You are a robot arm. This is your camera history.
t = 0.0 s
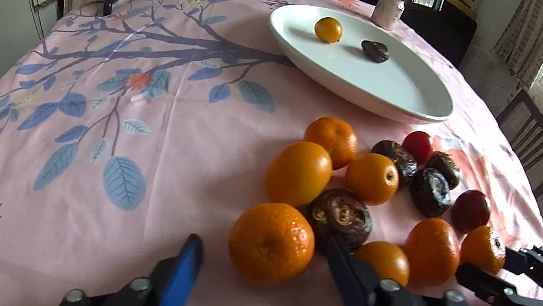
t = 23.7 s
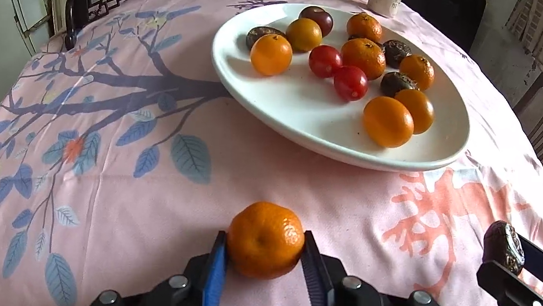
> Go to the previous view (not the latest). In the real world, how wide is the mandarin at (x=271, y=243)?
Around 0.039 m.
